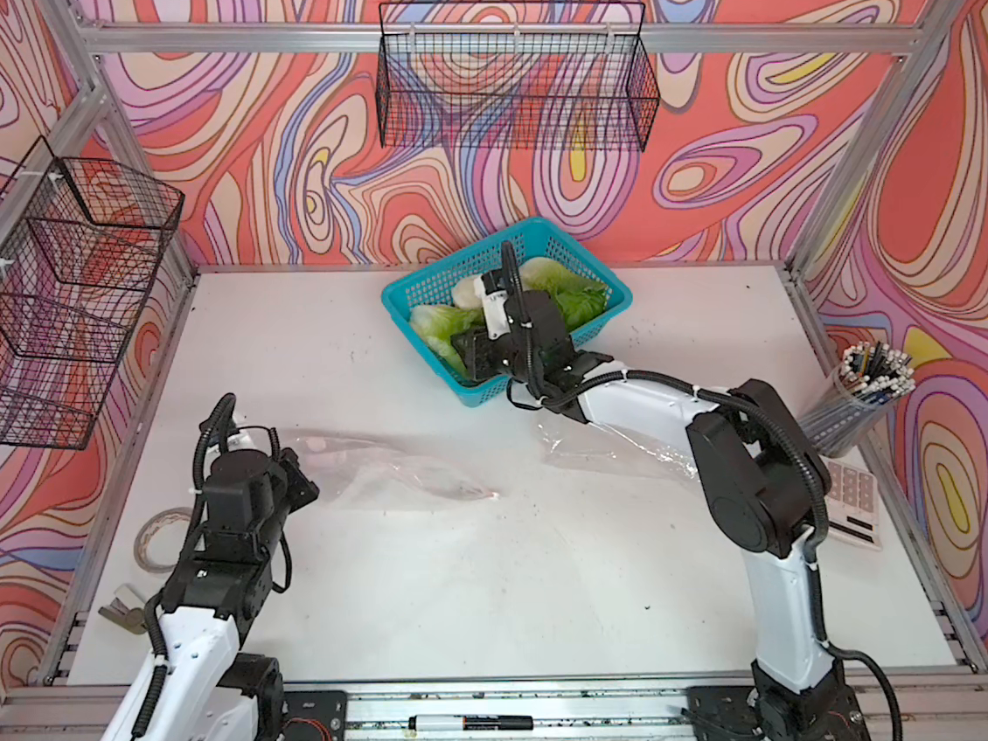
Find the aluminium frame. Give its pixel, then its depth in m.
(101, 89), 0.937 m
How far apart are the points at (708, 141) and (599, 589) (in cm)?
72.8
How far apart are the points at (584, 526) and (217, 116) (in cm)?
84.6
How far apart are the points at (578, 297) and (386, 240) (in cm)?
39.6
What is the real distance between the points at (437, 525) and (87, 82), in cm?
81.7
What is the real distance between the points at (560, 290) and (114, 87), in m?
0.755
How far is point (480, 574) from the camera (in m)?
0.868
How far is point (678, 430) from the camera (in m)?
0.595
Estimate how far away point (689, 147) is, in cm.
107.4
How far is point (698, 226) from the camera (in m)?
1.198
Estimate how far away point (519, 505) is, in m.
0.924
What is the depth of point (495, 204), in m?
1.160
